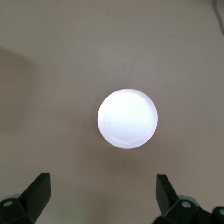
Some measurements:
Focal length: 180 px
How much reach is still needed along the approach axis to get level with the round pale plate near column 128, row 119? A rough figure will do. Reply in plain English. 41 cm from the fingertips.
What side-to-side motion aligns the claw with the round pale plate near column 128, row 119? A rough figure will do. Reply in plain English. It's 5 cm right.
